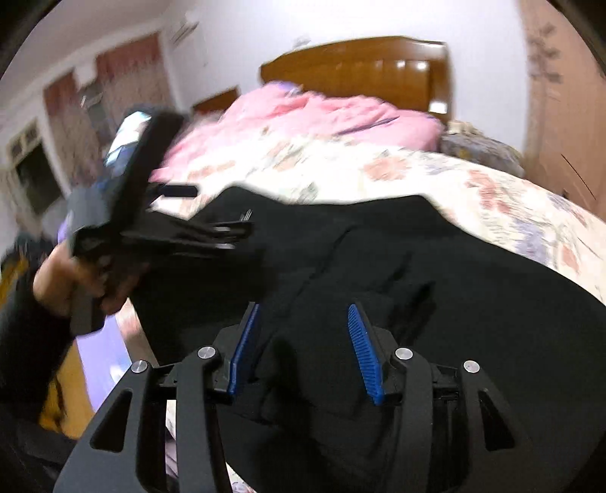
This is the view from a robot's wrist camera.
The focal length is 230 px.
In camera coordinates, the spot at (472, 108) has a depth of 107.8 cm.
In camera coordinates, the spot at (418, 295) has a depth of 16.0 cm.
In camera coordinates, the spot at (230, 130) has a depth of 114.6 cm.
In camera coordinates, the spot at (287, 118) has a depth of 113.9 cm.
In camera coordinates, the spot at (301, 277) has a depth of 20.2 cm.
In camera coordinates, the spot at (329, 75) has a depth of 148.2 cm.
